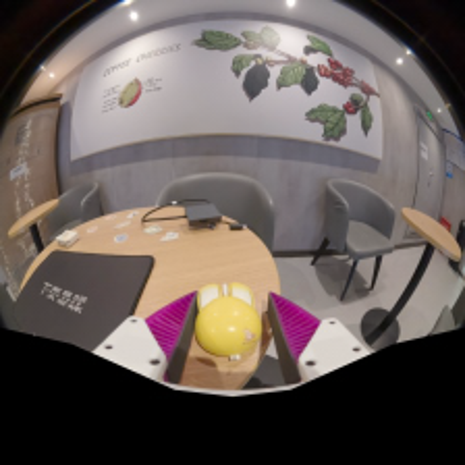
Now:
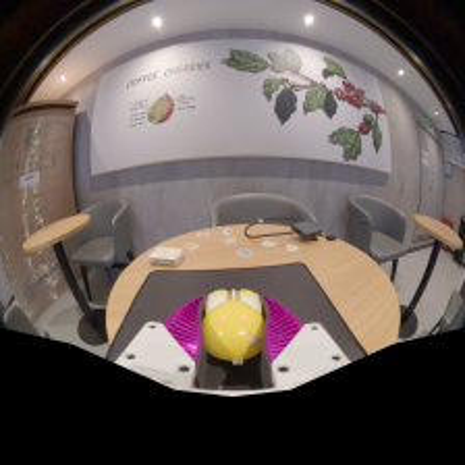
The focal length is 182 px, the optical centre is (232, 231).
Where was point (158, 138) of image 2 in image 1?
[126, 121]
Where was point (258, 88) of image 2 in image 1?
[227, 65]
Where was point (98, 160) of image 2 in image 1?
[76, 146]
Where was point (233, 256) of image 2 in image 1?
[109, 241]
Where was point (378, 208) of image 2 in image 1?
[364, 196]
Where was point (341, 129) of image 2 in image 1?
[322, 107]
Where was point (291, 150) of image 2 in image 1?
[260, 127]
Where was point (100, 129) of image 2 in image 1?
[79, 117]
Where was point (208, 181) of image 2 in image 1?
[172, 161]
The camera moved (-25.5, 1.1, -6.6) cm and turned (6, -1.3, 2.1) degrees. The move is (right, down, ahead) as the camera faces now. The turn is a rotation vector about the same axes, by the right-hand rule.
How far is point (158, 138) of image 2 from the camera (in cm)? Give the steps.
Same point in image 1: (126, 121)
Lens distortion: too large to triangulate
Depth by eye: about 120.0 cm
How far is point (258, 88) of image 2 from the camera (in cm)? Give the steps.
Same point in image 1: (227, 65)
Lens distortion: too large to triangulate
Depth by eye: about 104.2 cm
